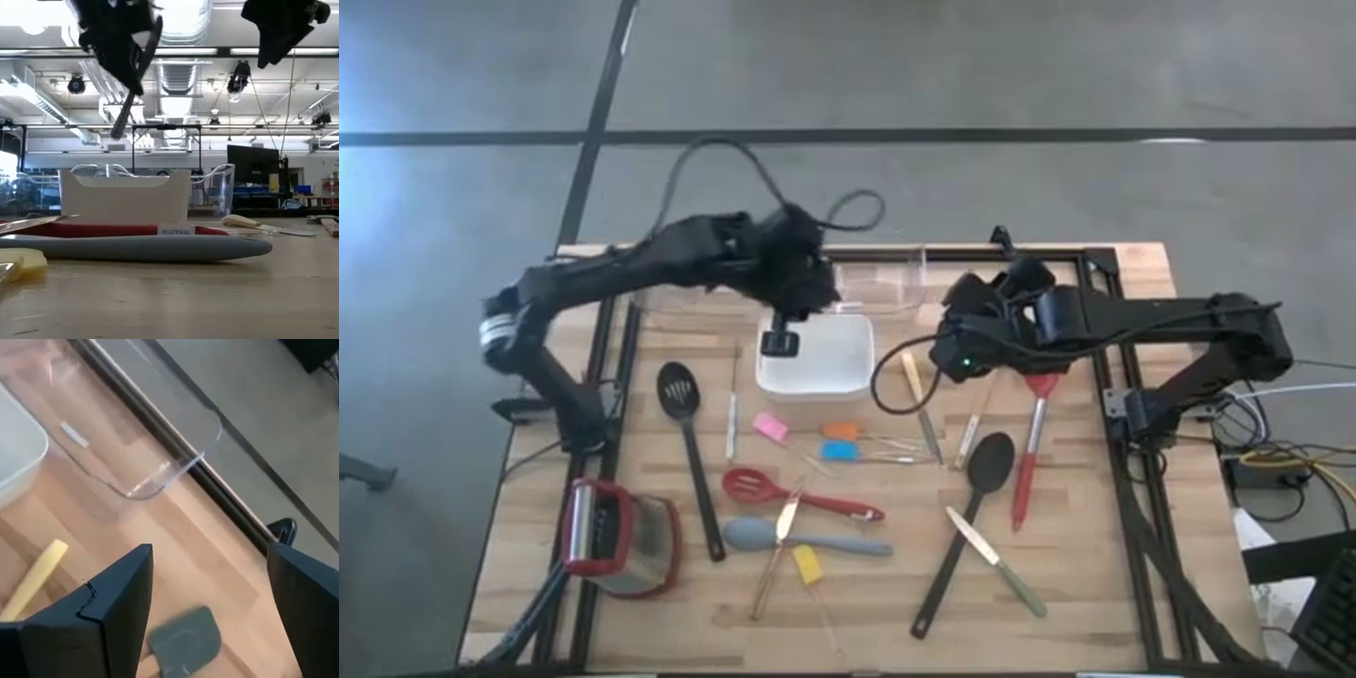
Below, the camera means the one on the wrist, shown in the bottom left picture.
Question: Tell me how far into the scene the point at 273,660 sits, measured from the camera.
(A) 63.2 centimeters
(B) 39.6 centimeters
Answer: (B)

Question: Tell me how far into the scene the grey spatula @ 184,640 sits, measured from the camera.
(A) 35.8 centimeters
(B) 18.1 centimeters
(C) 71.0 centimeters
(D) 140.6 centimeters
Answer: (A)

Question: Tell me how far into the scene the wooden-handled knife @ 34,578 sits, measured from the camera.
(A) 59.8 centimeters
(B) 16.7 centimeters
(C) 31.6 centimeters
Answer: (C)

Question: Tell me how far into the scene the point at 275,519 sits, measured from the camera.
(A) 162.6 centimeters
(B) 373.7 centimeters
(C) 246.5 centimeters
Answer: (A)

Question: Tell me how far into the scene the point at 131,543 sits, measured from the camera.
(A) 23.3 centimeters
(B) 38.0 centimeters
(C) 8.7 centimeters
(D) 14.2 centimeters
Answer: (B)

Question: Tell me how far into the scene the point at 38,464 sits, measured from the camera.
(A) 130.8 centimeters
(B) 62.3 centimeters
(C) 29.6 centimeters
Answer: (C)

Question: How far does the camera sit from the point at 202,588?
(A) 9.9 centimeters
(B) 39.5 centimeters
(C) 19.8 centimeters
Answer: (B)

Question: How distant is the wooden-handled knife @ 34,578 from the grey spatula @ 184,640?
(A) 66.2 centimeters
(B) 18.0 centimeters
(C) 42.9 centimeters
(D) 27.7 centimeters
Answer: (B)

